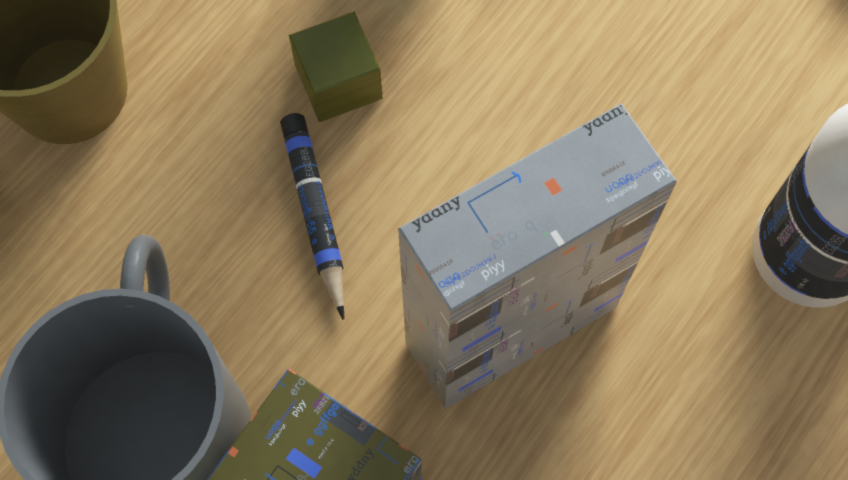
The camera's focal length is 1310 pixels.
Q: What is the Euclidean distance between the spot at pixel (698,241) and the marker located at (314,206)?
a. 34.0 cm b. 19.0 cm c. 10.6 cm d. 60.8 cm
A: b.
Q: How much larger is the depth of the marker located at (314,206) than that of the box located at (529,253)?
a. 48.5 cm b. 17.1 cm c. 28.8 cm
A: b.
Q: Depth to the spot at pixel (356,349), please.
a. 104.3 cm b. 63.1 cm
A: b.
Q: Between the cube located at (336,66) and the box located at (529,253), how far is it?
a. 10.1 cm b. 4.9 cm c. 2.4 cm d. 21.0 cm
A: d.
